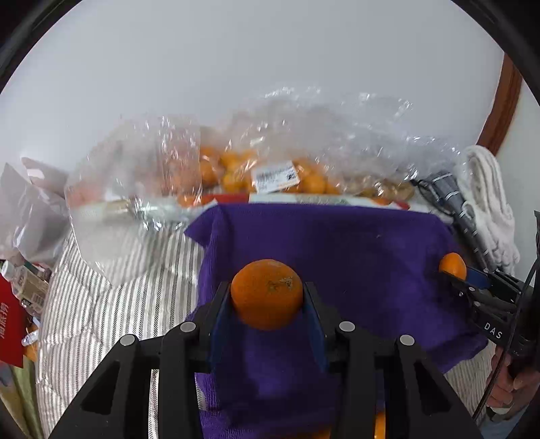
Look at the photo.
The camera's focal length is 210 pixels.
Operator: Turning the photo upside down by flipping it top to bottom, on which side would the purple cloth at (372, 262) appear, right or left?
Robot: right
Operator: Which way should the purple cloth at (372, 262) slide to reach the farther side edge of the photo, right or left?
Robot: left
